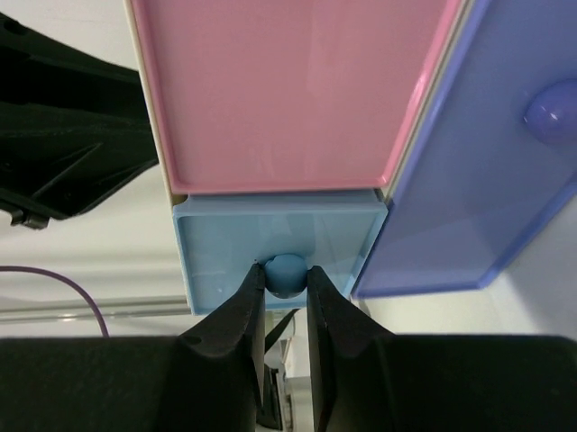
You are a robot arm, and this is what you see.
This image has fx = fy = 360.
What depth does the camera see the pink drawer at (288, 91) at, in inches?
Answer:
3.7 inches
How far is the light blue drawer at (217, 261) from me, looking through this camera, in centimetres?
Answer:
13.9 centimetres
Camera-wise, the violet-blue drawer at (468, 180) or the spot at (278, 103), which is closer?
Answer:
The spot at (278, 103)
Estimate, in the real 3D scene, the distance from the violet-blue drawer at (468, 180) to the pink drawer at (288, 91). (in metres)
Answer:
0.076 metres
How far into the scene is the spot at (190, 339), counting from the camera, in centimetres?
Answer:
7.2 centimetres
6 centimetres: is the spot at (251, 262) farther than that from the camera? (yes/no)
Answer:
Yes
